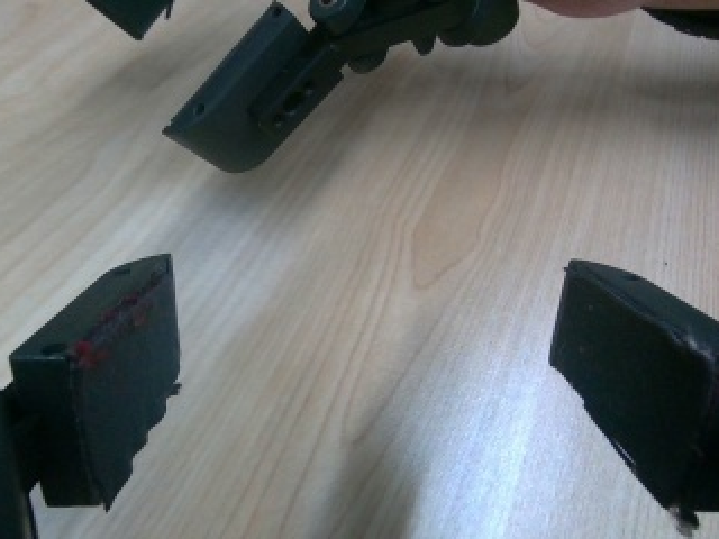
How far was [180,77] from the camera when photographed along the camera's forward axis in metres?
0.211

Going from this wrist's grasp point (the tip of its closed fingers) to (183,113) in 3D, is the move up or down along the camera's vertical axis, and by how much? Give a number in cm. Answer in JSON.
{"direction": "up", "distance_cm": 4.4}

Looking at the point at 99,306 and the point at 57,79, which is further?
the point at 57,79

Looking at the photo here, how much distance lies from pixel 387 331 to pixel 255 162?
6.8 centimetres

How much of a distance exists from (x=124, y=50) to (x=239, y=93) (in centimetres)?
14.7

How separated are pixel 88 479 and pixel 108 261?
0.106 m

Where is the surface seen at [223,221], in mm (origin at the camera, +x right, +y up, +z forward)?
(-49, 17, 171)

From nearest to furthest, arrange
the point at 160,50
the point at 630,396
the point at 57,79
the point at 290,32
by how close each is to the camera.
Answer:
the point at 630,396
the point at 290,32
the point at 57,79
the point at 160,50

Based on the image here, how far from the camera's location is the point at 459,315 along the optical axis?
165mm

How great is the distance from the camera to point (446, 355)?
15.6 centimetres

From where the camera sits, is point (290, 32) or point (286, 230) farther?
point (286, 230)

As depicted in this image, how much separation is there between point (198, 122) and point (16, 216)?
97 mm

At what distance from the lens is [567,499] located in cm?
13.8

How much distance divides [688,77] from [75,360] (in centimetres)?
31.6

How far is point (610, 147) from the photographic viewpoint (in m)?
0.227

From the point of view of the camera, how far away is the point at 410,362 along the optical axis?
6.01 inches

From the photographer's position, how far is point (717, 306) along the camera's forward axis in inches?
7.28

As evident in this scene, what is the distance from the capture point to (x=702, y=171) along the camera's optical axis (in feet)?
0.745

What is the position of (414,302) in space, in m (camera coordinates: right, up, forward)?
(0.018, -0.011, 0.165)

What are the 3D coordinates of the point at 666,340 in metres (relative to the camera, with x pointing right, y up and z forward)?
(0.045, -0.010, 0.074)

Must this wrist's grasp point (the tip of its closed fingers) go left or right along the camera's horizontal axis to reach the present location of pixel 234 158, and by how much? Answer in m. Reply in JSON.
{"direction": "left", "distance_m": 0.032}

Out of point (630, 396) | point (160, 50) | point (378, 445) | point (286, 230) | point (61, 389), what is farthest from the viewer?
point (160, 50)

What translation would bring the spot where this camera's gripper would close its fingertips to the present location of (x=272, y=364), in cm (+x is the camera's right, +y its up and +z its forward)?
(-2.7, -2.1, 3.1)

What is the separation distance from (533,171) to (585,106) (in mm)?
60

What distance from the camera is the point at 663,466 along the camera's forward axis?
0.248 feet

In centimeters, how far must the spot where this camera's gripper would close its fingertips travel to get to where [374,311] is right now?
4.8

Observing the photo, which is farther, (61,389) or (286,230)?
(286,230)
